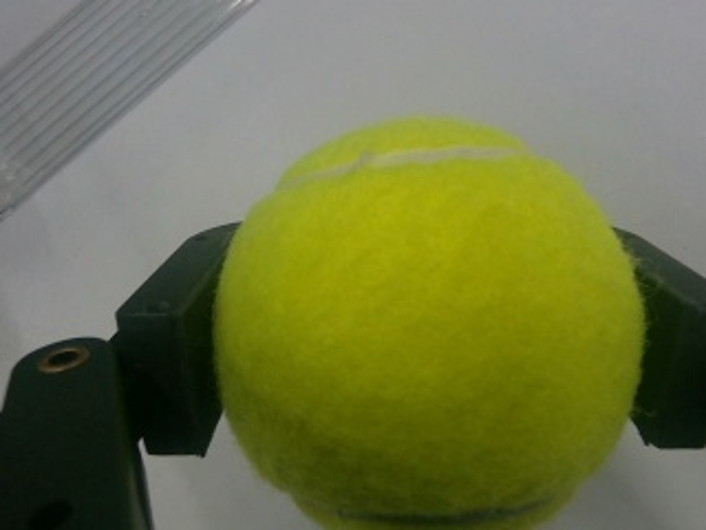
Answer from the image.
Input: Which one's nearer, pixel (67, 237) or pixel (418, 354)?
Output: pixel (418, 354)
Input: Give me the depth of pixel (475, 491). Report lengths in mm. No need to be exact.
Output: 63 mm
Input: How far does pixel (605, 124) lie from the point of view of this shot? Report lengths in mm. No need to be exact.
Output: 165 mm
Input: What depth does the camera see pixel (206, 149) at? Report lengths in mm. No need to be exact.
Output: 217 mm
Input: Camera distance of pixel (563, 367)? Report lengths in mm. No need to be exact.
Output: 62 mm
